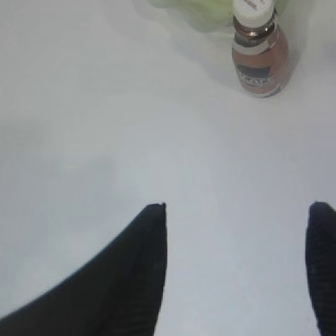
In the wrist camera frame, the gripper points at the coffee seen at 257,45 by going up.
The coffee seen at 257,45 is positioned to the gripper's right.
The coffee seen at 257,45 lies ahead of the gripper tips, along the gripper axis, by 25.4 cm.
